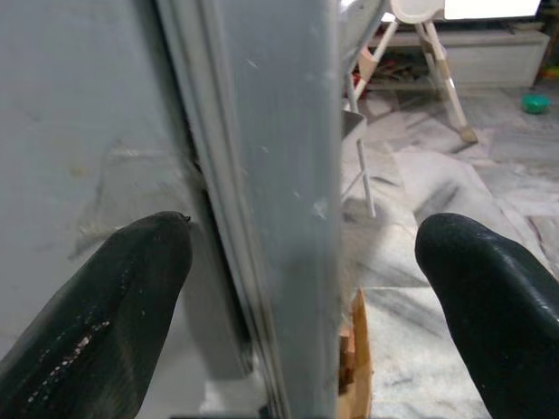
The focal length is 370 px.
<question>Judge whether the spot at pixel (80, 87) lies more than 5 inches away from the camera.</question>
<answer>No.</answer>
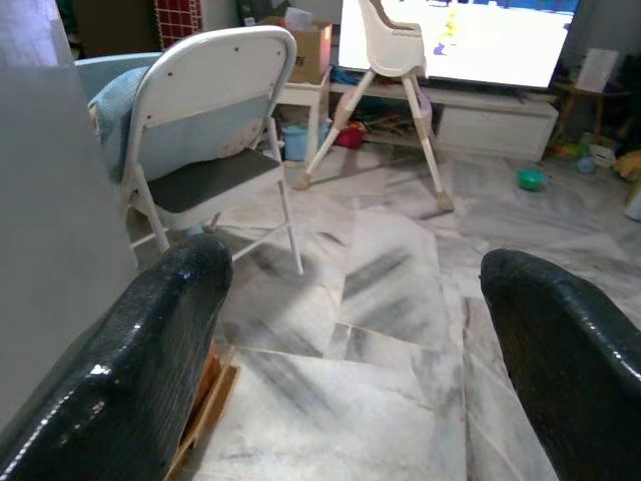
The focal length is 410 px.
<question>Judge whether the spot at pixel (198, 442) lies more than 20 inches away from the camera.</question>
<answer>Yes.</answer>
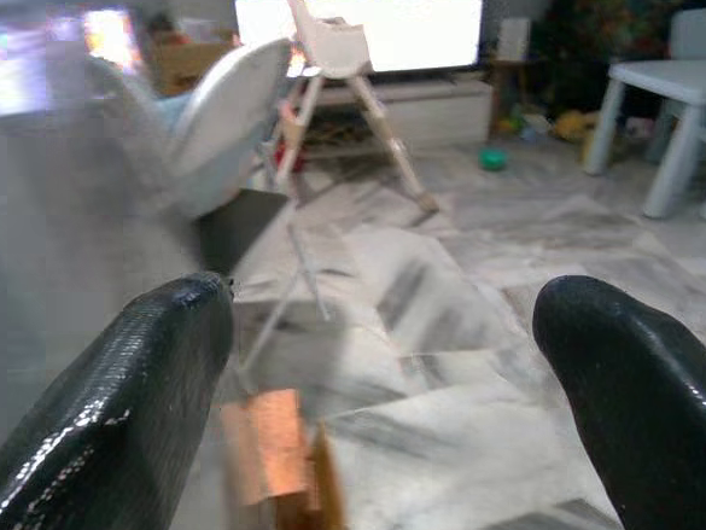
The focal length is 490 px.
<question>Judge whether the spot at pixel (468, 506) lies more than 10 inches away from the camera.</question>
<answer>Yes.</answer>
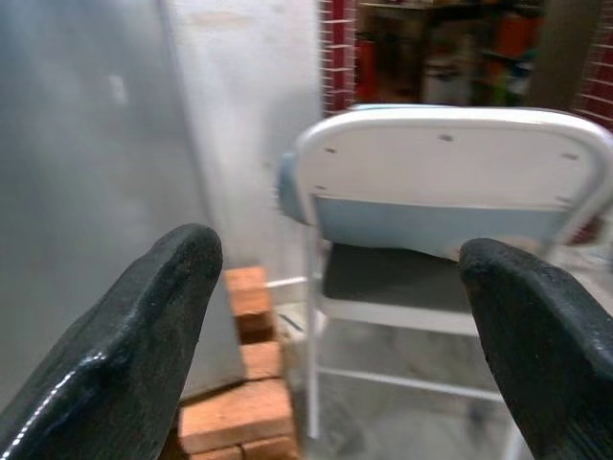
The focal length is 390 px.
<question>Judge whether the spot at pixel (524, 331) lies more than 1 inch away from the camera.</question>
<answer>Yes.</answer>
